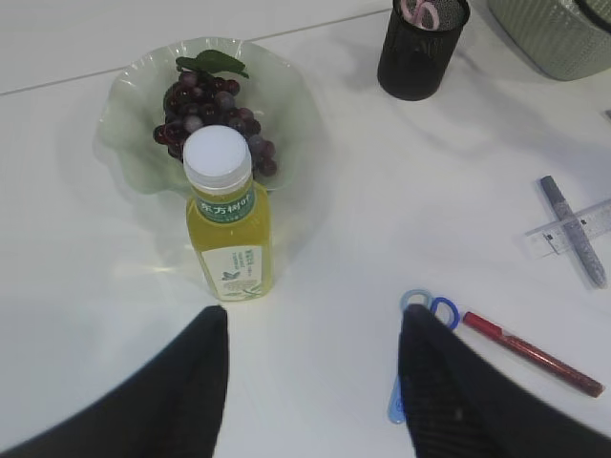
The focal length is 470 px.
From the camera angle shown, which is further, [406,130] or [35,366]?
[406,130]

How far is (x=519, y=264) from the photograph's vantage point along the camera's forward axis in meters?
0.477

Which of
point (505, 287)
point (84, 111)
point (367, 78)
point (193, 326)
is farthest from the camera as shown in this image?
point (367, 78)

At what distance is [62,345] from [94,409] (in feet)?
1.317

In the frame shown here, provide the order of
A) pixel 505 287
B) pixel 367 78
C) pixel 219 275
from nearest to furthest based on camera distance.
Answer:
pixel 219 275 < pixel 505 287 < pixel 367 78

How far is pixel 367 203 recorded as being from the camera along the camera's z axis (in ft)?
1.654

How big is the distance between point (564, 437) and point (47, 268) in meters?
0.482

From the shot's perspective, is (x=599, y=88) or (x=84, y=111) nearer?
(x=84, y=111)

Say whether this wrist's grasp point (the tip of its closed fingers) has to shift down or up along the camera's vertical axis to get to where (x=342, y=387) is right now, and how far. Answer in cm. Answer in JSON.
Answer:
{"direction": "down", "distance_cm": 12.1}

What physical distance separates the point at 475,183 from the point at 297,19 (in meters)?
0.325

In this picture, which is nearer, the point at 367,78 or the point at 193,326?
the point at 193,326

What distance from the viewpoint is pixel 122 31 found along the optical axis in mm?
611

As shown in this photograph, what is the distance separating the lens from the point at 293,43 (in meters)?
0.616

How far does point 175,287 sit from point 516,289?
33.2cm

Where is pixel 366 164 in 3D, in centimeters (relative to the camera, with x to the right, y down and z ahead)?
(6.8, -5.5, 52.9)

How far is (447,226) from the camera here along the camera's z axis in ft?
1.623

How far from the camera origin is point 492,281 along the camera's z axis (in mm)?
467

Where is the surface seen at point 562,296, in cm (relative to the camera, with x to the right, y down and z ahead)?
(25.1, 8.1, 46.3)

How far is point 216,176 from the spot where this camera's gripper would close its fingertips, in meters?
0.172

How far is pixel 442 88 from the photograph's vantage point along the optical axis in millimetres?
589

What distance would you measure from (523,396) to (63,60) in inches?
25.30

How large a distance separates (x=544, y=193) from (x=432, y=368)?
1.612 feet

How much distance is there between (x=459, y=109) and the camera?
1.882ft

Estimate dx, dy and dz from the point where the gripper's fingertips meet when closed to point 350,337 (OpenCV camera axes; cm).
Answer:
(3.9, 8.3, 31.4)

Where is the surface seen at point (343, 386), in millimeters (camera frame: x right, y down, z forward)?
(33, 153, 414)

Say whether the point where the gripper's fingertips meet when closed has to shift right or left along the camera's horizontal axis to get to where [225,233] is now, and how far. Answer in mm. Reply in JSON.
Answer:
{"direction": "left", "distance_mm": 58}

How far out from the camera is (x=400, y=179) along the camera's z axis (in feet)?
1.708
